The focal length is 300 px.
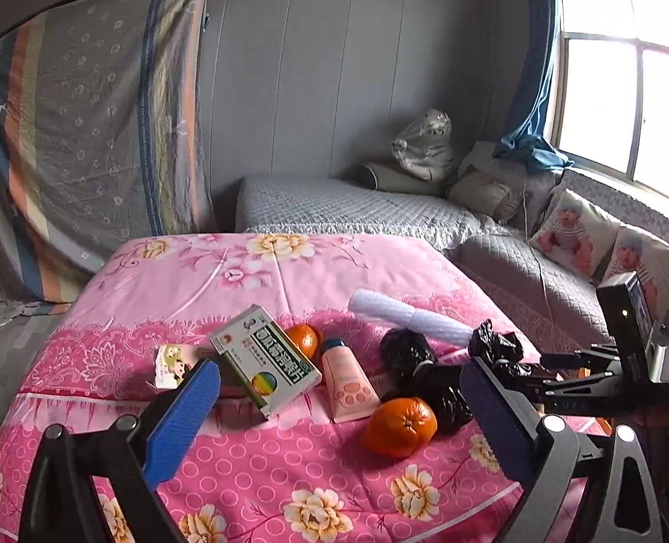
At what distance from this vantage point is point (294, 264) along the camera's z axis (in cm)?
52.2

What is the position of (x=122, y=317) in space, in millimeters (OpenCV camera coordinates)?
(-294, 63, 336)

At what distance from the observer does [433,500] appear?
0.18 metres

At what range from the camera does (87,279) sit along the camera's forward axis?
1.16m

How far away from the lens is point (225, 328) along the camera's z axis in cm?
28.1

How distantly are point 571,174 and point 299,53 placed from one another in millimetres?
1795

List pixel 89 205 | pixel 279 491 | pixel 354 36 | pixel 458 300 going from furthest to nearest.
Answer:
pixel 354 36 → pixel 89 205 → pixel 458 300 → pixel 279 491

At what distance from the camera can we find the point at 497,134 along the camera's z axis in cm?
204.3

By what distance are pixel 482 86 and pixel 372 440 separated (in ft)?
8.97

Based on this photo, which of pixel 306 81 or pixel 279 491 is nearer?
pixel 279 491

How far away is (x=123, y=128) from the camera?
973mm

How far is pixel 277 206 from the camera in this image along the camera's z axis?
1.23 m

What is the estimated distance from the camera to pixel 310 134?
1.80m

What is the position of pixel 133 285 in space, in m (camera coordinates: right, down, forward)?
(-0.326, 0.022, 0.407)

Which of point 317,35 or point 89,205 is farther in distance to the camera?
point 317,35

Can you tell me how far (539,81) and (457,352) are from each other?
2.00 meters

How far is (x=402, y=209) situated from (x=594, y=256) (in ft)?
3.25

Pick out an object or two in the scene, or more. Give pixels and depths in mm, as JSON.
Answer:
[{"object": "pink bed", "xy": [294, 503], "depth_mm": 175}]
